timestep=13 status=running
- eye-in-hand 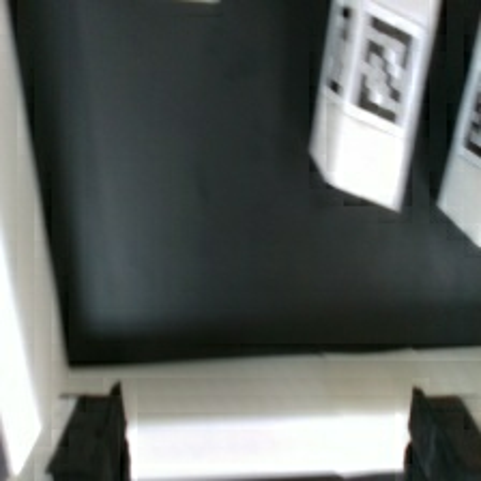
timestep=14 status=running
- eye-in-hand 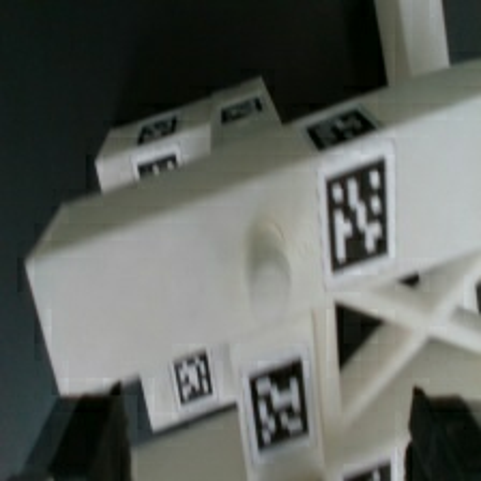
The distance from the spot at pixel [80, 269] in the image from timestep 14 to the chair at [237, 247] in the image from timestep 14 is 0.050 metres.
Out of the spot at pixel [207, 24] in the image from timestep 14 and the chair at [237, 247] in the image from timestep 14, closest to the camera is the chair at [237, 247] in the image from timestep 14.
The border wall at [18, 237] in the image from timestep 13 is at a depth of 0.172 metres.
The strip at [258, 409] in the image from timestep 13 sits 0.177 metres from the camera.
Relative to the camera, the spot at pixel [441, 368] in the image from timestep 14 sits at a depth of 0.148 metres.
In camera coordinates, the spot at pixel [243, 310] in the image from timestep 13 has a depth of 0.194 metres.
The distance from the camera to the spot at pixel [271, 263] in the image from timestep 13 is 0.188 metres.
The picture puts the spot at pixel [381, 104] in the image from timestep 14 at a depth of 0.123 metres.
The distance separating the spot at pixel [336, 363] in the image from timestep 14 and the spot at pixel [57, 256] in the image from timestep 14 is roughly 0.100 metres.
